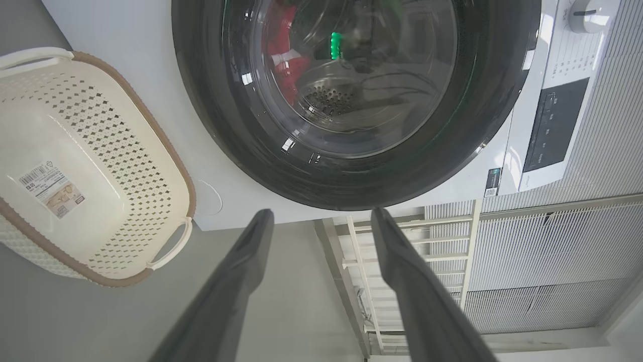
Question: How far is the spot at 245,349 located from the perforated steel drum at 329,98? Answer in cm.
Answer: I'd say 79.2 cm.

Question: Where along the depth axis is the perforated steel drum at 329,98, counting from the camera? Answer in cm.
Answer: The perforated steel drum at 329,98 sits about 47.5 cm away.

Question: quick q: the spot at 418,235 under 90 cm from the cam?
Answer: Nope

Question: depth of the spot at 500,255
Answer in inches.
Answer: The camera is 77.5 in from the spot at 500,255.

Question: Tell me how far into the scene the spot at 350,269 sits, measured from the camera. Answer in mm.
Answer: That's 2213 mm.

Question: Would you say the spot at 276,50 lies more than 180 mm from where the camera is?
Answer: Yep

